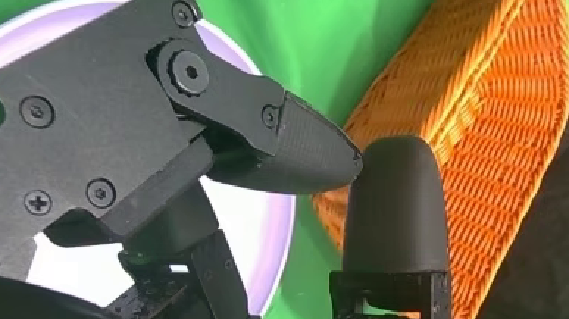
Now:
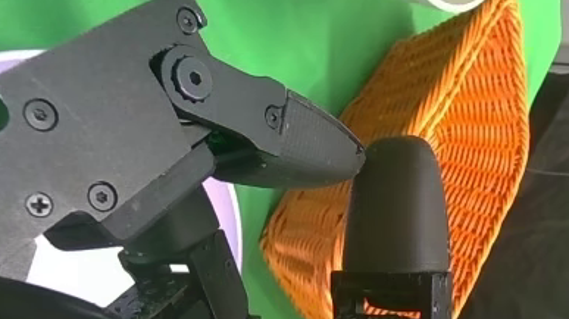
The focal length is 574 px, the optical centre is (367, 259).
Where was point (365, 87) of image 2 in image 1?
[409, 39]
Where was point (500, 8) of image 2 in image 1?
out of view
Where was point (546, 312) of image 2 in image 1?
out of view
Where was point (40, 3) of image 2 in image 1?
out of view
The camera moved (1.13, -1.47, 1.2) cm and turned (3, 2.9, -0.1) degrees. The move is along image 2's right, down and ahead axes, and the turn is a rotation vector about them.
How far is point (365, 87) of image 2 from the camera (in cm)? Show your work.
Match in image 1: (409, 39)
Lens distortion: small
Corrected for the turn = (409, 39) rotated by (-3, -2.9, 0.1) degrees = (380, 73)
Shift in x = 380 - 365 = 15 px
Pixels from centre = 380 - 367 = 13 px
Depth = (focal length * move right - pixels from centre * move ahead) / shift = (574 * 1.13 - 13 * 1.2) / 15 = (648.62 - 15.6) / 15 = 633.02 / 15 = 42.2 cm
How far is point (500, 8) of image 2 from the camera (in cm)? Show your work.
Match in image 1: out of view, so can't triangulate
Depth ≈ 40.7 cm
